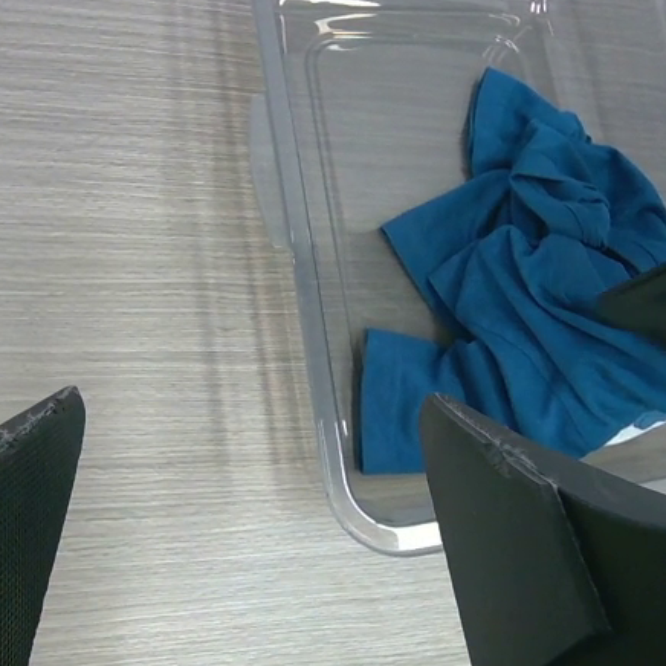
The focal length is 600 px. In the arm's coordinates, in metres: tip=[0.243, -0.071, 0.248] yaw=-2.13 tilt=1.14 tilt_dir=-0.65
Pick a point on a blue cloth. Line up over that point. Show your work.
Blue cloth: pixel (555, 220)
Going straight down, the gripper lands at: (190, 453)
Error right in the picture ≈ 0.220 m
Error up in the picture ≈ 0.141 m
Picture right, in the arm's axes = (cos(yaw), sin(yaw)) = (cos(-2.13), sin(-2.13)) = (-0.531, -0.848)
Picture up, in the arm's axes = (-sin(yaw), cos(yaw)) = (0.848, -0.531)
Move = error right × picture right + error up × picture up = 0.220 × (-0.531, -0.848) + 0.141 × (0.848, -0.531) = (0.003, -0.261) m
Target = tip + move = (0.243, -0.071) + (0.003, -0.261) = (0.246, -0.332) m
Length of the move = √(0.003² + (-0.261)²) = 0.261 m
Lined up before the move (within 0.02 m)? 0.261 ≥ 0.02, so no
